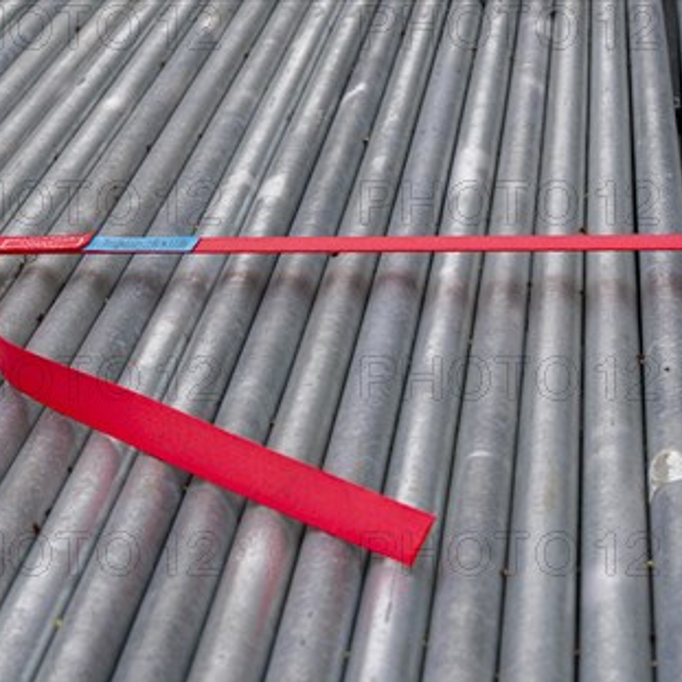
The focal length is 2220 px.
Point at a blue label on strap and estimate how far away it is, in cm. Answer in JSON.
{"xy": [143, 244], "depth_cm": 198.5}
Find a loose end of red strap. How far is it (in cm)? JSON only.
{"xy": [189, 435], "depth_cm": 176.2}
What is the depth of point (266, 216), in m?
2.054
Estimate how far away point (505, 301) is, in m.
1.905
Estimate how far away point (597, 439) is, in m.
1.745
